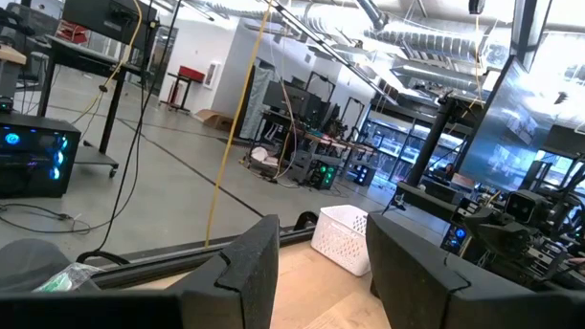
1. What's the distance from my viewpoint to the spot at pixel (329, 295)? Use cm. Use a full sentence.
The depth of the spot at pixel (329, 295) is 50.9 centimetres.
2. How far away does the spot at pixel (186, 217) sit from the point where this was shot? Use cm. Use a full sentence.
The distance between the lens and the spot at pixel (186, 217) is 253.1 centimetres.
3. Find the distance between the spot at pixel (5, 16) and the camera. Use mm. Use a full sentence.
Relative to the camera, the spot at pixel (5, 16) sits at a depth of 2036 millimetres.
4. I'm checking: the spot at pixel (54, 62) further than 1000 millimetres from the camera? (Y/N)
Y
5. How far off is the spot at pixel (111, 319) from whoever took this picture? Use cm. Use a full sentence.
From where the picture was taken, the spot at pixel (111, 319) is about 3.6 centimetres away.
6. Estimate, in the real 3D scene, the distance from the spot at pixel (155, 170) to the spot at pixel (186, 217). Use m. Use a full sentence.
The spot at pixel (155, 170) and the spot at pixel (186, 217) are 1.045 metres apart.
